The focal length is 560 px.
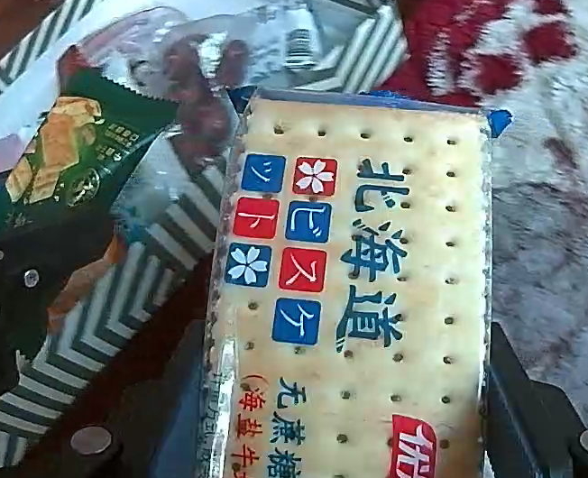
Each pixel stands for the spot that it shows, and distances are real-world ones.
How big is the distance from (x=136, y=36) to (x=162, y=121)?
4.19 inches

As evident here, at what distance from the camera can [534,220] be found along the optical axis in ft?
0.675

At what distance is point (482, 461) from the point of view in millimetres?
95

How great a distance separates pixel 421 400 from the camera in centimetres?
10.0

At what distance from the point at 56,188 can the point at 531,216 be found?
0.581 feet

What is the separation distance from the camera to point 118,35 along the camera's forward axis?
24.7cm

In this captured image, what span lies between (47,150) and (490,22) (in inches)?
8.86

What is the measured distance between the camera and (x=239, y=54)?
0.821ft

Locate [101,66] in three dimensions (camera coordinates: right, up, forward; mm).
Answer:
(-89, 77, 233)

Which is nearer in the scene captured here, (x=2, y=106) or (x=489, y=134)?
(x=489, y=134)

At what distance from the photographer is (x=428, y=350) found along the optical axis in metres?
0.103

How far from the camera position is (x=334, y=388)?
0.334ft

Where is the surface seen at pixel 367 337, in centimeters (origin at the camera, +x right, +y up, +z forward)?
(1.4, -1.9, 10.4)

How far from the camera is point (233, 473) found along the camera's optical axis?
9.7 cm

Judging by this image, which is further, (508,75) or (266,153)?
(508,75)

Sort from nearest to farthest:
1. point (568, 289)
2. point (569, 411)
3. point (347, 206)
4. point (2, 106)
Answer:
point (569, 411)
point (347, 206)
point (568, 289)
point (2, 106)

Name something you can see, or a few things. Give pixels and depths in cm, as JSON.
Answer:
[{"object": "cream soda-cracker packet", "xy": [350, 336], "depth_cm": 10.5}, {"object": "box", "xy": [133, 300], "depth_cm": 21.3}]

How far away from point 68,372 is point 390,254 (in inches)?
6.21
